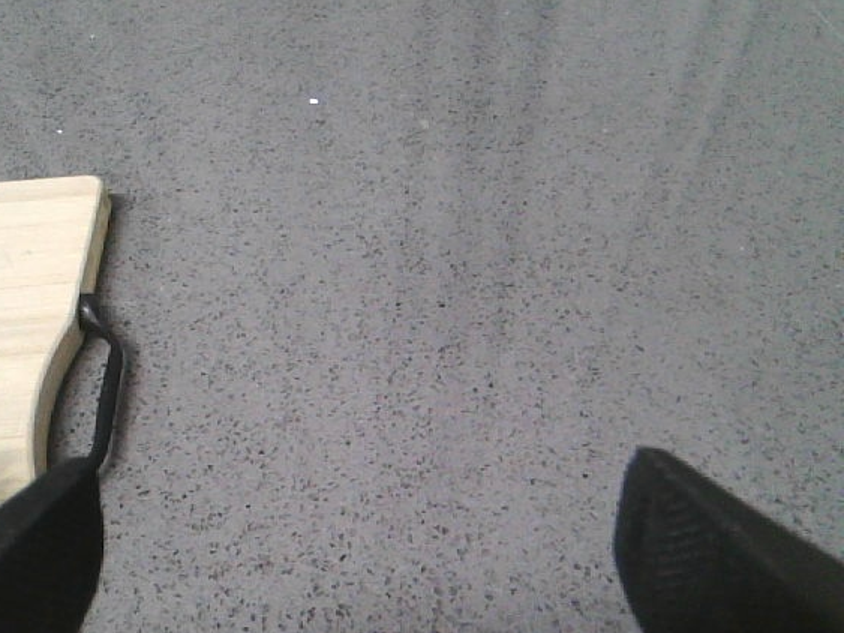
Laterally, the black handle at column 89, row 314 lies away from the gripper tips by 4.9in left.
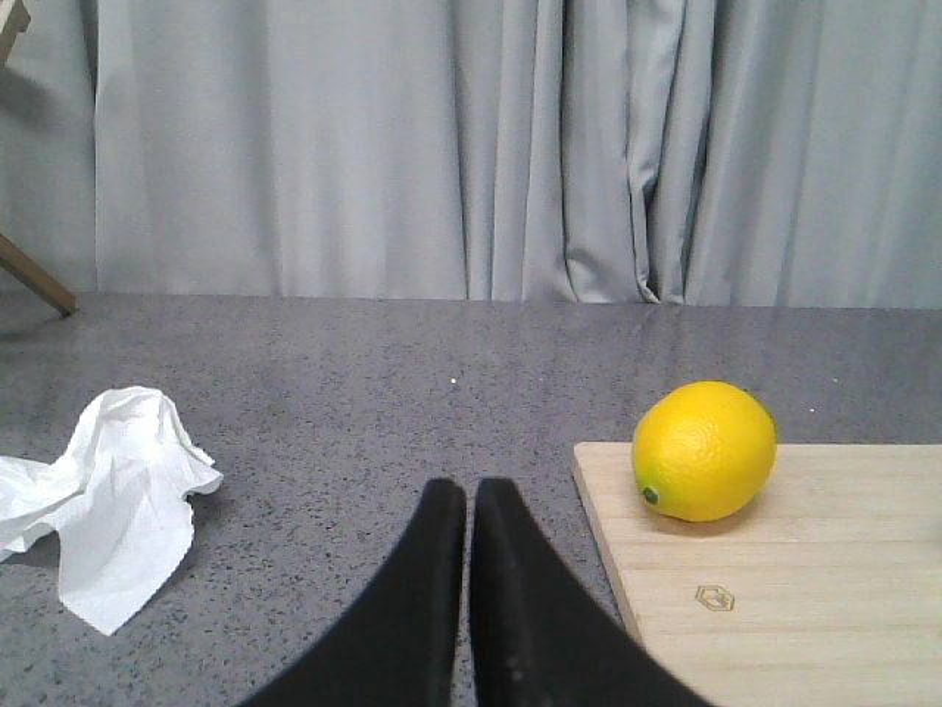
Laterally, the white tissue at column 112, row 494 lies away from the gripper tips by 7.1in left.
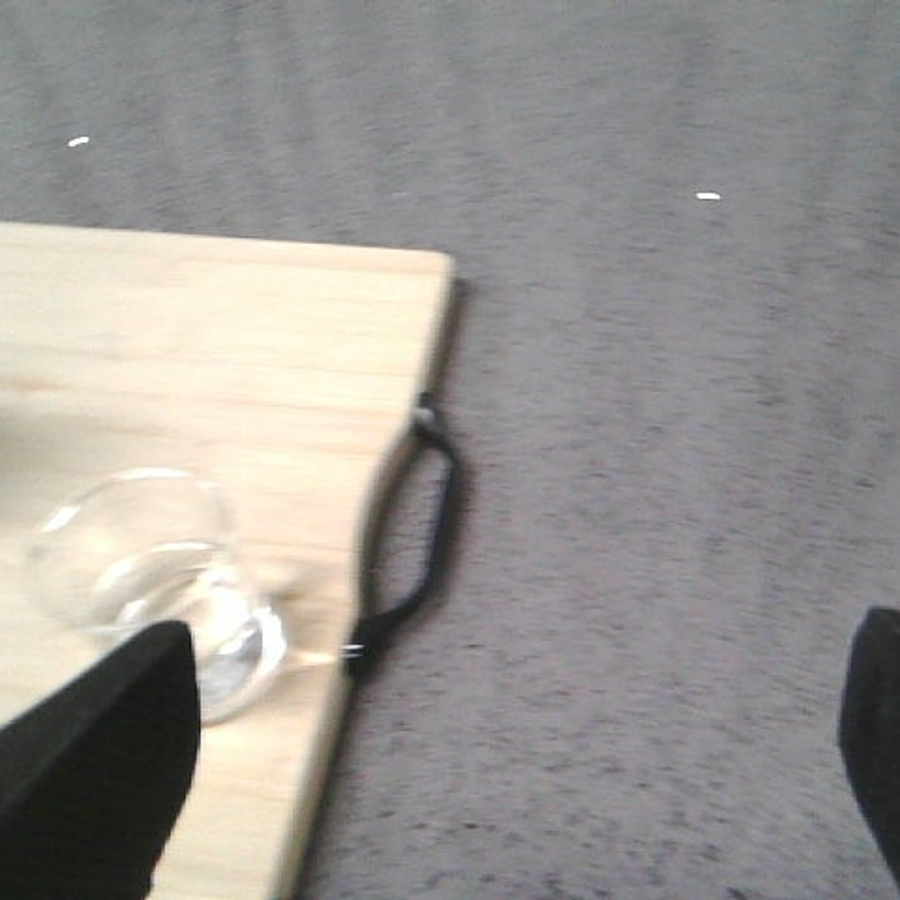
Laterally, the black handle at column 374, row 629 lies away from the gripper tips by 1.9in left.
